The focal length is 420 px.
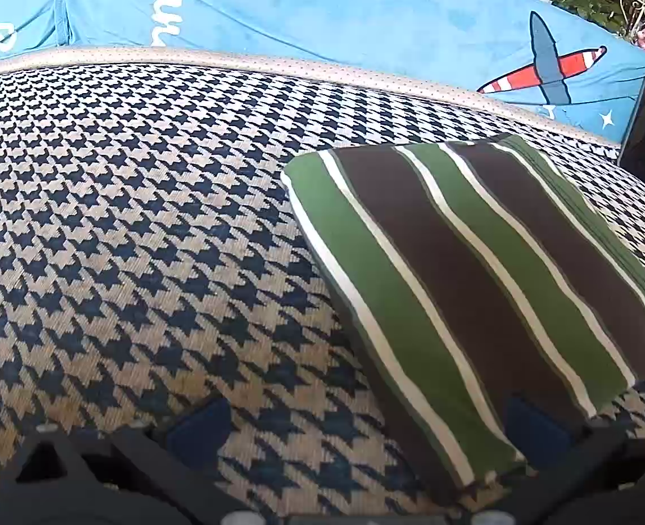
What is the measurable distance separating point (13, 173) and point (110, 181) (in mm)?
97

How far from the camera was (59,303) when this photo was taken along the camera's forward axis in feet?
0.605

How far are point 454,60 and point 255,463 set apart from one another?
19.29 inches

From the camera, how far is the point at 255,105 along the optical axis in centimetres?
36.0

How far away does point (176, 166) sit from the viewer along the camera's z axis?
0.286m

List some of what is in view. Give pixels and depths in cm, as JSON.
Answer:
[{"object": "blue blanket", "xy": [272, 4], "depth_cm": 43.3}, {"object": "houndstooth cover", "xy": [102, 249], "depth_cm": 21.9}]

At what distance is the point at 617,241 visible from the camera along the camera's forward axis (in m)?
0.218

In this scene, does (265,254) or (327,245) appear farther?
(265,254)

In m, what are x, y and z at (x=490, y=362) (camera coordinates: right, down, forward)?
(0.071, 0.042, 0.166)

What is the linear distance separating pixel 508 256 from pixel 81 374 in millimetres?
212

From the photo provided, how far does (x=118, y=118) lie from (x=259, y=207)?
18.2 centimetres

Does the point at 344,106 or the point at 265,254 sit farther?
the point at 344,106

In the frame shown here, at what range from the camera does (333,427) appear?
0.157m

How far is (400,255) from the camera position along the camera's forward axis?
0.659 ft

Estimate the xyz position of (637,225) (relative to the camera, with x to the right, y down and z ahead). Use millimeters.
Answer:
(303, -44, 327)

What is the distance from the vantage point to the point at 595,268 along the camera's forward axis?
20.1 centimetres

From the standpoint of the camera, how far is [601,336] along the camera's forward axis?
17.4 centimetres

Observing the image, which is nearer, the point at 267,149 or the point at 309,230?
the point at 309,230
